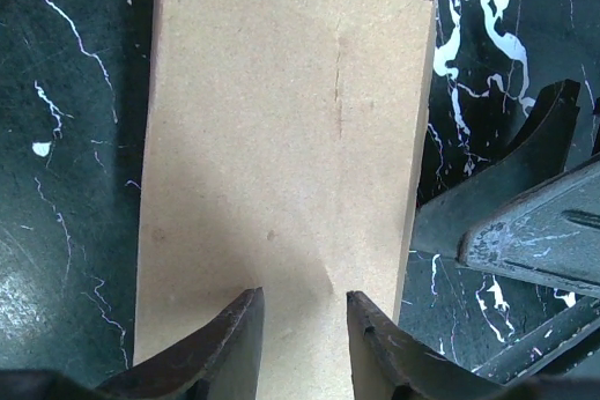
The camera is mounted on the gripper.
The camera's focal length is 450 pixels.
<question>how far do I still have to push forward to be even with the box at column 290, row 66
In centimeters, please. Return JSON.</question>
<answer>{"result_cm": 5.3}</answer>
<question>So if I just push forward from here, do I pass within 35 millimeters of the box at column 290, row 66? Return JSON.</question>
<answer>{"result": false}</answer>
